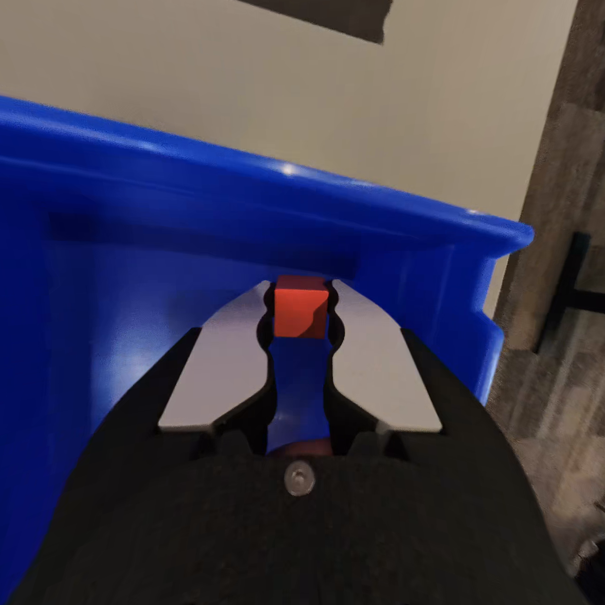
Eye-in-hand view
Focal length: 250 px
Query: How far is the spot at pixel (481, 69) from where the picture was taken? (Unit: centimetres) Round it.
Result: approx. 17 centimetres
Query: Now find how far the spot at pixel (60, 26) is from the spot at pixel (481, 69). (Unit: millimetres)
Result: approx. 244 millimetres
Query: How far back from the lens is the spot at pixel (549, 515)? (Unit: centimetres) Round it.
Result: approx. 152 centimetres
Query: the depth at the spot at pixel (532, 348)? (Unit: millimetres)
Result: approx. 1205 millimetres
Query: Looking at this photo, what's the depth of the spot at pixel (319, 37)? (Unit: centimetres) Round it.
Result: approx. 15 centimetres
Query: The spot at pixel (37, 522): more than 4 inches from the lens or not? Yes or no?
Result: yes
